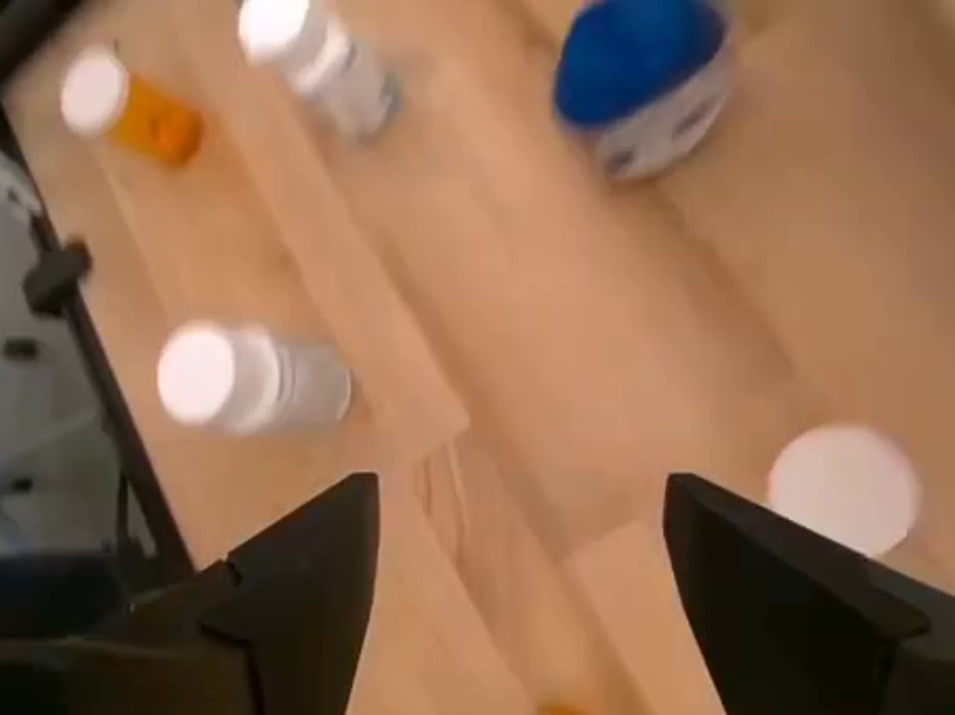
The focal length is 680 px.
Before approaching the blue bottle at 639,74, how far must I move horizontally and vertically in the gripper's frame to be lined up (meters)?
right by 0.052 m, then up by 0.073 m
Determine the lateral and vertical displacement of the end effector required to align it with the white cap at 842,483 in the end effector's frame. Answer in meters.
right by 0.114 m, then down by 0.054 m
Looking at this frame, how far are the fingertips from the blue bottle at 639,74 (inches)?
7.6 in
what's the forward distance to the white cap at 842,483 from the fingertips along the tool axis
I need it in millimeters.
102 mm
